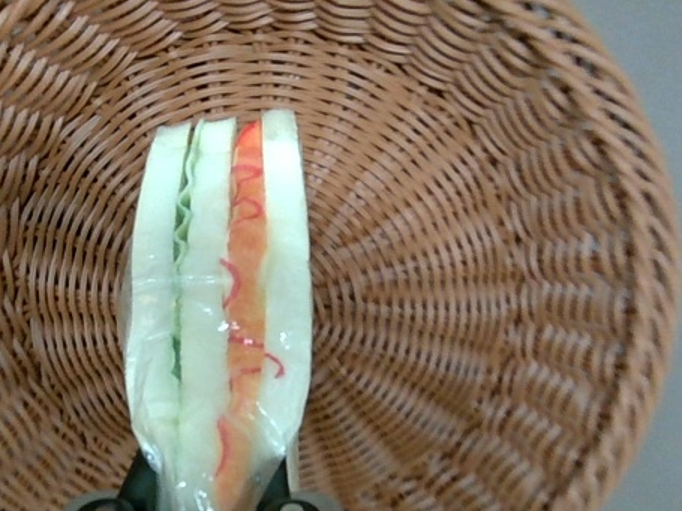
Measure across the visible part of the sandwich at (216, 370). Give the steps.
Physical size ~ 4.7 cm
Opposite edges: (125, 370), (311, 370)
Size in pixels = 311 - 125 = 186 px
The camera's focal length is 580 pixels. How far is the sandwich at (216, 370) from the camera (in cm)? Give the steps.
Distance from the camera = focal length * physical size / size in pixels = 580 * 4.7 / 186 = 14.7 cm
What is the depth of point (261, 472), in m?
0.136
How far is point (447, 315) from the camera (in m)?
0.249
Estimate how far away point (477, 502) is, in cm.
24.3
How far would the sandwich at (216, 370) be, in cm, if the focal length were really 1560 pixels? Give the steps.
Distance from the camera = focal length * physical size / size in pixels = 1560 * 4.7 / 186 = 39.4 cm
